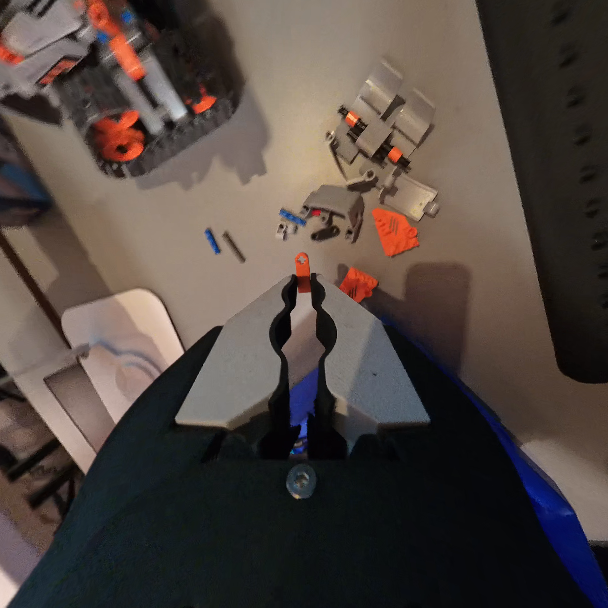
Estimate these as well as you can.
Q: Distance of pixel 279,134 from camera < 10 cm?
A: nope
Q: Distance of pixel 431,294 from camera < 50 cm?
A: yep
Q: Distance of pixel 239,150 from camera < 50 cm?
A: yep
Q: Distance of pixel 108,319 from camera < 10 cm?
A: nope
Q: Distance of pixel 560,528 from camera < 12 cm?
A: nope
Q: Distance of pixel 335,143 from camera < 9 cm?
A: nope
